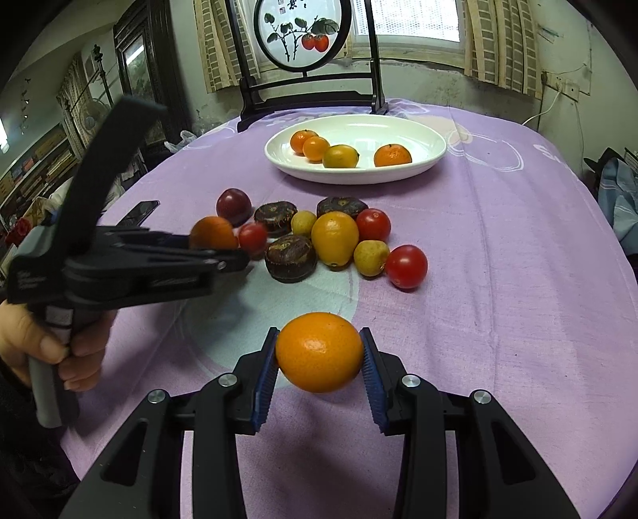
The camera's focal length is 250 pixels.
Could you tell me the width of the yellow-orange citrus at (319,352)? No need to be exact.

4 centimetres

closer one? the yellow-orange citrus at (319,352) / the dark wooden screen stand at (307,96)

the yellow-orange citrus

